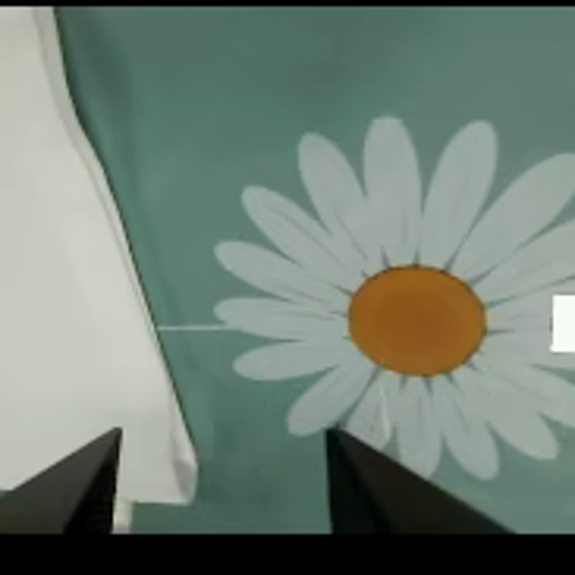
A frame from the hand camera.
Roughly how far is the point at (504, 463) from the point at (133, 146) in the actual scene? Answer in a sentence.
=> That's roughly 0.152 metres.
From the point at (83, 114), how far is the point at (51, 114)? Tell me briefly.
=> Close to 0.010 metres.
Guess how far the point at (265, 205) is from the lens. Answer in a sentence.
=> The camera is 0.203 metres from the point at (265, 205).
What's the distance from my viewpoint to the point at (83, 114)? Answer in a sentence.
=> It's about 0.199 metres away.
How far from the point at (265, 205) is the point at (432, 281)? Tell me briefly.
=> Approximately 0.051 metres.
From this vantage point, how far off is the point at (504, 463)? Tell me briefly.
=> 0.237 metres or so.
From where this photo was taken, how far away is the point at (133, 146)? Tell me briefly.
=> Around 0.201 metres.
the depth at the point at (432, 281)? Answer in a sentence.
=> The depth is 0.206 metres.
